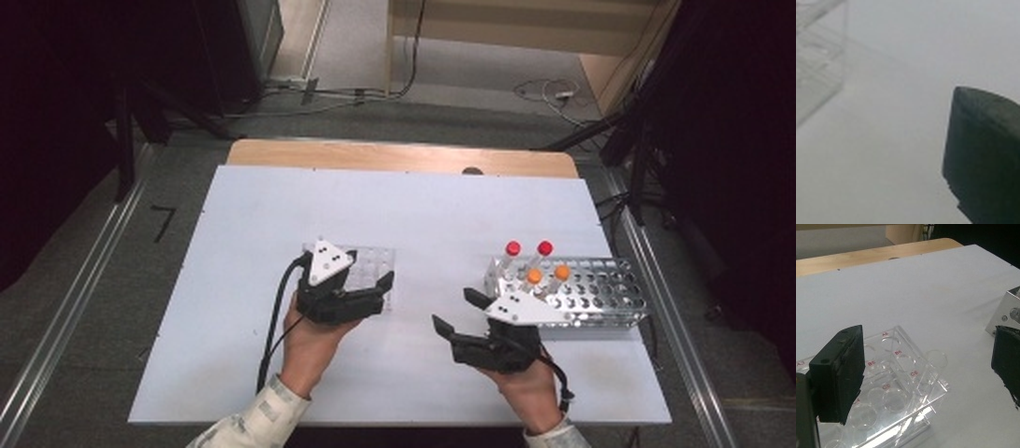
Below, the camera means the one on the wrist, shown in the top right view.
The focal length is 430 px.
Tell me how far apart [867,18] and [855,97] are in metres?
0.089

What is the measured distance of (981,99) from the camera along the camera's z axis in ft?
0.325

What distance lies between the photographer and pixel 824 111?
271 millimetres

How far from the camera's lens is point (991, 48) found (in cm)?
33.8

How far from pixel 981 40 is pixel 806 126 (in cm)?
15.3

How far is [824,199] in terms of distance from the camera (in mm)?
226

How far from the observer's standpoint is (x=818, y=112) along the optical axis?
0.880 ft

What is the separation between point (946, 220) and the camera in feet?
0.758

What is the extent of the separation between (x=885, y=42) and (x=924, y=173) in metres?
0.120

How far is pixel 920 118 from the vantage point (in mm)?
278

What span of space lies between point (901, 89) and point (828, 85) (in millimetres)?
49

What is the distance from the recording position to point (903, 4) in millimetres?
365

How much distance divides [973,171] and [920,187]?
0.493 ft

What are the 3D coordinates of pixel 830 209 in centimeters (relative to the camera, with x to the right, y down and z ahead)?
(-4.0, 5.1, 22.3)

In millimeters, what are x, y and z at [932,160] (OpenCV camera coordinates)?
(13, 28, 257)

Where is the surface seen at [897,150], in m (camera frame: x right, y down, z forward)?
(-0.007, 0.022, 0.258)

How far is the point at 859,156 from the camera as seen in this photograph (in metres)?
0.250
